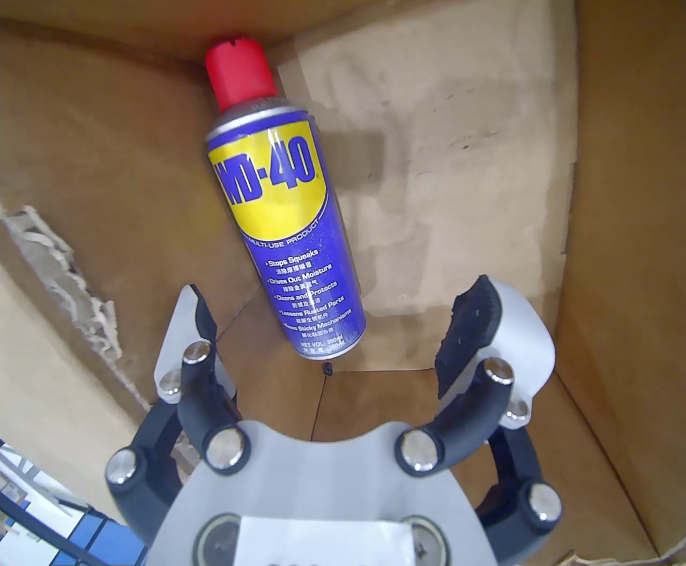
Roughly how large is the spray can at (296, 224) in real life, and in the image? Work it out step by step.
True size ≈ 19.4 cm
Edge pixels: (221, 43), (348, 349)
Size in the image = sqrt((348 - 221)^2 + (349 - 43)^2) = 331 px
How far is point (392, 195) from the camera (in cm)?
18.7
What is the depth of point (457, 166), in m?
0.170
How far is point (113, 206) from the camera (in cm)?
9.4
